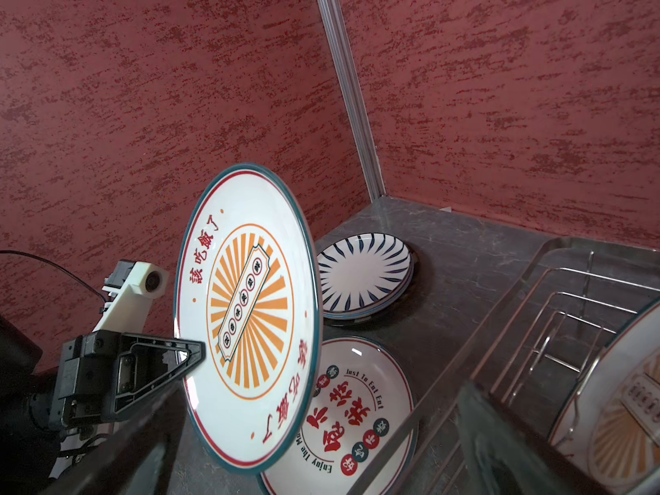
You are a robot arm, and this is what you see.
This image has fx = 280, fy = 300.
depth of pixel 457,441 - 292mm
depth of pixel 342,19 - 614mm
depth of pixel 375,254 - 536mm
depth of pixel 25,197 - 448mm
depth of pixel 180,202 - 574mm
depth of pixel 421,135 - 607mm
